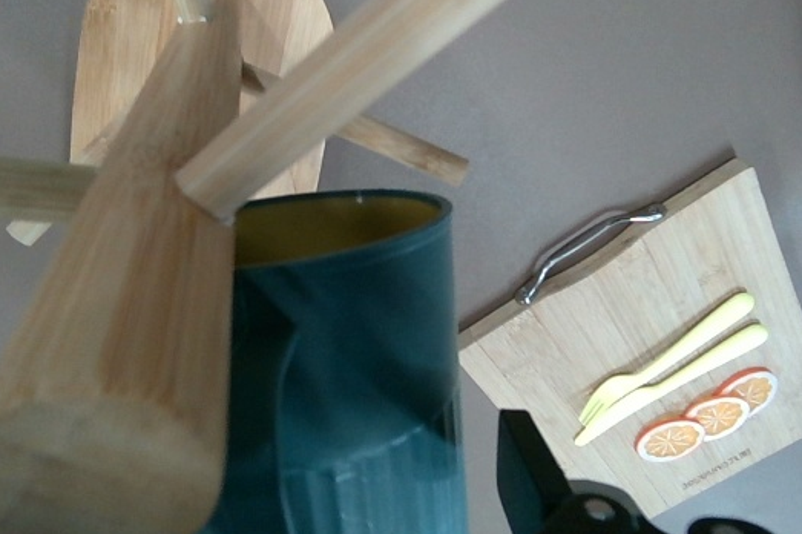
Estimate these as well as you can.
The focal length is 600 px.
The cup located at (354,364) sits 0.077 meters from the gripper's fingertips.
